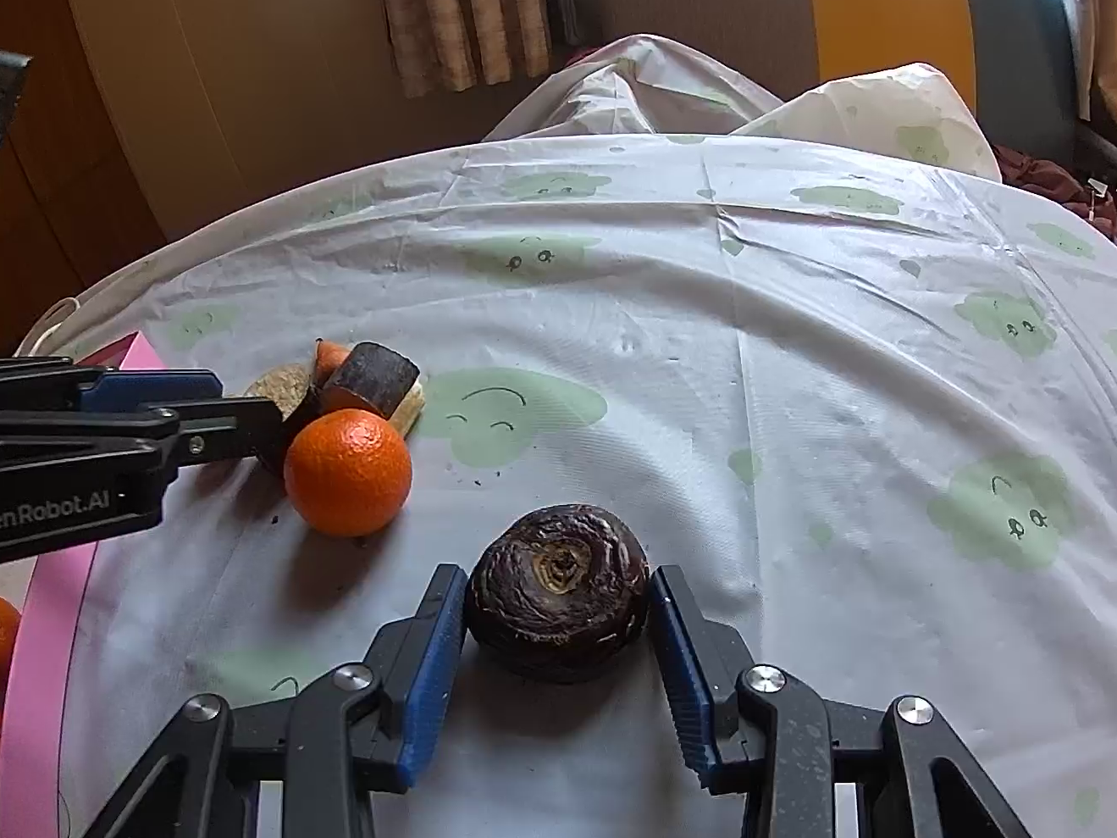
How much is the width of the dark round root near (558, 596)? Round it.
0.04m

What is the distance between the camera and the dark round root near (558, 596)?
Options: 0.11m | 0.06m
0.11m

